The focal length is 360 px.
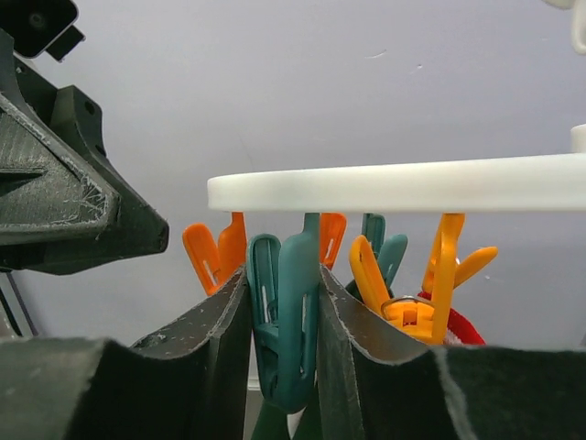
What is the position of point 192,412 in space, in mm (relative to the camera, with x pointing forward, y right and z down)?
(58, -16, 31)

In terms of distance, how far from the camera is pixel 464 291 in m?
0.601

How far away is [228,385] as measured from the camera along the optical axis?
7.8 centimetres

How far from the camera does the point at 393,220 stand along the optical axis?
54.1 centimetres

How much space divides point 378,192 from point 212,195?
5.5 centimetres

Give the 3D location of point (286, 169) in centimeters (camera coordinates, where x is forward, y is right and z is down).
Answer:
(50.5, -1.0, -7.6)

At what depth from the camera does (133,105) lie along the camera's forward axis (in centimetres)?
47.8

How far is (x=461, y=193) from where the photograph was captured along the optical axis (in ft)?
0.290

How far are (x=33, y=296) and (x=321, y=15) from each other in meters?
0.658

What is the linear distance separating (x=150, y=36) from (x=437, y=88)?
0.366m

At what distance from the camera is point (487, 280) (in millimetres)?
590

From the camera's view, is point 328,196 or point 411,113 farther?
point 411,113

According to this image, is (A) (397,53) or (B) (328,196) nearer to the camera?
(B) (328,196)

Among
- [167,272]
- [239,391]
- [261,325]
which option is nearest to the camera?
[239,391]

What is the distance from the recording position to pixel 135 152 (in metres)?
0.506

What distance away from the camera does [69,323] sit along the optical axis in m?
0.660

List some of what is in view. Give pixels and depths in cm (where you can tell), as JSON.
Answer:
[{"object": "white ring", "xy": [394, 188]}, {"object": "teal clip", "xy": [288, 340], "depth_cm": 11.1}]

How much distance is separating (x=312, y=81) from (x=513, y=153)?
290mm
